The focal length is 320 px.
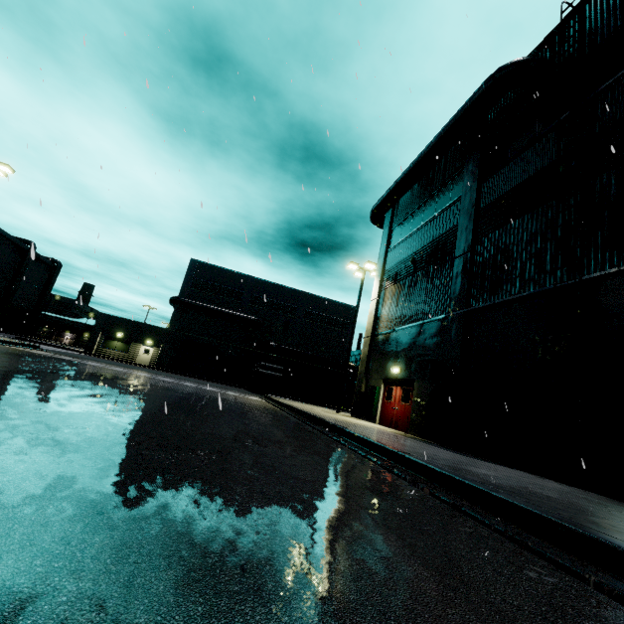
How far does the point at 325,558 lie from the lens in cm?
194

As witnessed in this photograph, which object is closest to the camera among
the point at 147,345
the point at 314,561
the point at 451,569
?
the point at 314,561

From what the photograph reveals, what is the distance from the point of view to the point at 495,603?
6.13 ft

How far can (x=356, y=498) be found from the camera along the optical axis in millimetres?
3370

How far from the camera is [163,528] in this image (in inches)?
73.8

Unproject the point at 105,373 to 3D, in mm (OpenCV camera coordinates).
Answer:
(-8817, 2613, 13552)

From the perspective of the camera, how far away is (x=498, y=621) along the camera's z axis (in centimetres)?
169

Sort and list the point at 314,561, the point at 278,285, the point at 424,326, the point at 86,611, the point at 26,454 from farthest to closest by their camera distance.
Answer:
the point at 278,285
the point at 424,326
the point at 26,454
the point at 314,561
the point at 86,611

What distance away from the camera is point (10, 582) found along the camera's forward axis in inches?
47.8

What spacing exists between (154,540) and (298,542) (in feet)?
2.92

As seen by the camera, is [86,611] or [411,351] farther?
[411,351]

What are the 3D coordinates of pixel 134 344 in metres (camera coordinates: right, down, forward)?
(-22.01, 4.00, 39.36)

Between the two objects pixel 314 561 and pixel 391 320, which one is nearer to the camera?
pixel 314 561

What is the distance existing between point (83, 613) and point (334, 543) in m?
1.51

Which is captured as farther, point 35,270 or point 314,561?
point 35,270

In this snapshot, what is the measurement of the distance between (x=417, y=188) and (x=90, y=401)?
19.4m

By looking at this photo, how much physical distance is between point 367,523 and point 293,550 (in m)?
1.01

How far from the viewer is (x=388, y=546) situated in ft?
7.62

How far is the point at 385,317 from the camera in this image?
18774 mm

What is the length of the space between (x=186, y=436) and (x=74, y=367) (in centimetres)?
1152

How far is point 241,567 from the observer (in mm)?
1653

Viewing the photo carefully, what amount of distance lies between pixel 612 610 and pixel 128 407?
21.6ft

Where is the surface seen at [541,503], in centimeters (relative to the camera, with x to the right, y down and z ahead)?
(286, 239, 398)
